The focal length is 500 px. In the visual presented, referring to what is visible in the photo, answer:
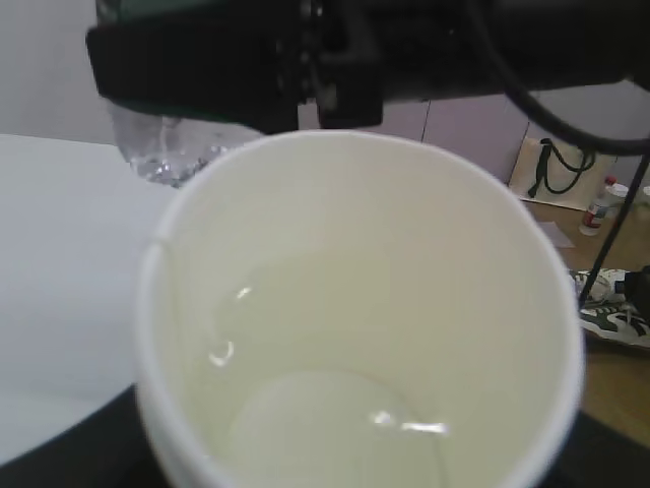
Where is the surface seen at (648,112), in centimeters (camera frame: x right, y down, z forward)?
(130.0, -46.3, 202.7)

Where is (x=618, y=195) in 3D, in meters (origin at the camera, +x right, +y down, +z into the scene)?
(1.202, -0.130, 2.069)

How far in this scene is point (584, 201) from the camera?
2172 millimetres

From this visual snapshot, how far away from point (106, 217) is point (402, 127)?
6.132ft

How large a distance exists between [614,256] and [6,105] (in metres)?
1.954

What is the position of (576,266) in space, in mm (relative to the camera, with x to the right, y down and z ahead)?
(902, 141, 1807)

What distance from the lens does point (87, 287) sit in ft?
1.075

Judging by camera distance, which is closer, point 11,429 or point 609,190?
point 11,429

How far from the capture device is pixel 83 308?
12.27 inches

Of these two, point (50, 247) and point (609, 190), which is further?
point (609, 190)

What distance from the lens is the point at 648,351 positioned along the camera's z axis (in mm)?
1427

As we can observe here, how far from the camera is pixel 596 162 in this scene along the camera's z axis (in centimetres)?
208.6

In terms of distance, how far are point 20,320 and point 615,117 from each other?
2276mm

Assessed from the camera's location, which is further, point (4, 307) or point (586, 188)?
point (586, 188)

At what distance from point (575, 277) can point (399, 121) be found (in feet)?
3.017

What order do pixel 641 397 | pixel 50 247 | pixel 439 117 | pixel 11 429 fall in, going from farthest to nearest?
1. pixel 439 117
2. pixel 641 397
3. pixel 50 247
4. pixel 11 429

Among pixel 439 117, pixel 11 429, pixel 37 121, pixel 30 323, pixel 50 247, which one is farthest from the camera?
pixel 439 117

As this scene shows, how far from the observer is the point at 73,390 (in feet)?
0.859

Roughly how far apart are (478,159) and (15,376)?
2.130 meters

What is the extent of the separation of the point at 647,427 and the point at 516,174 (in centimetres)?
119.2

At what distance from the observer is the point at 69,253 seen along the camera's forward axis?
354mm

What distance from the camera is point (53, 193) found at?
418 mm

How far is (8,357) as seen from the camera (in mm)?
276
